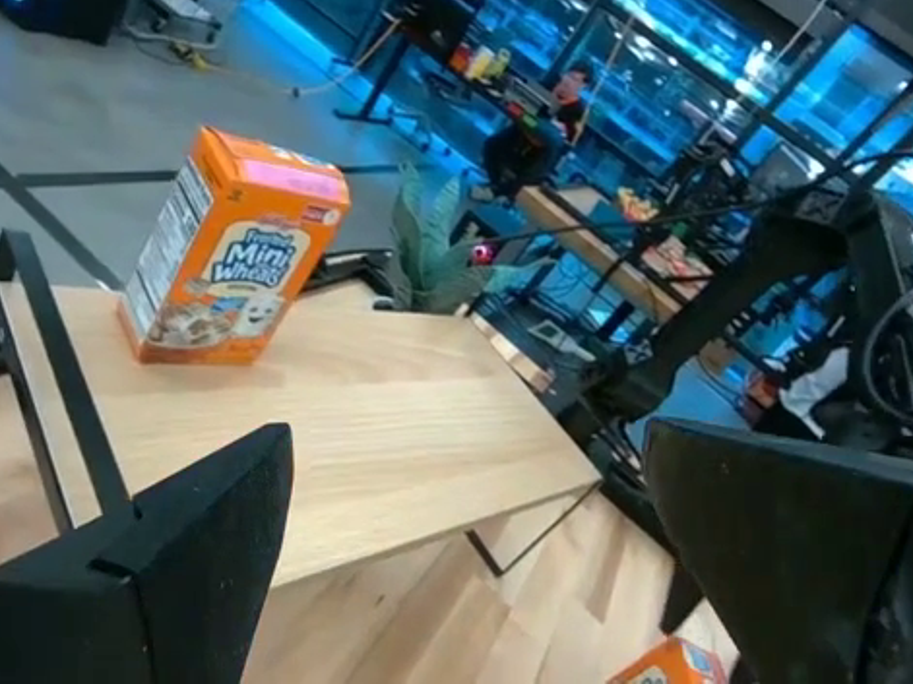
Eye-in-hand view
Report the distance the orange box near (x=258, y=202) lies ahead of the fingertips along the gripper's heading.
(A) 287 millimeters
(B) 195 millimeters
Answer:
B
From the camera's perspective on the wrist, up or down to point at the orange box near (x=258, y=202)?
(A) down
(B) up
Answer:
B
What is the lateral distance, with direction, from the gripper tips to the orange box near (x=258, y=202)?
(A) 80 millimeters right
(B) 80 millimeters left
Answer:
B
